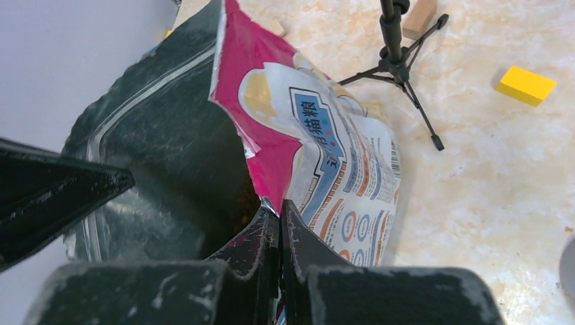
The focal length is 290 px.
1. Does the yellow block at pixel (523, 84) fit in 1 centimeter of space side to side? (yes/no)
No
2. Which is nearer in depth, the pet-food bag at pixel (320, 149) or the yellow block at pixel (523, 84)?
The pet-food bag
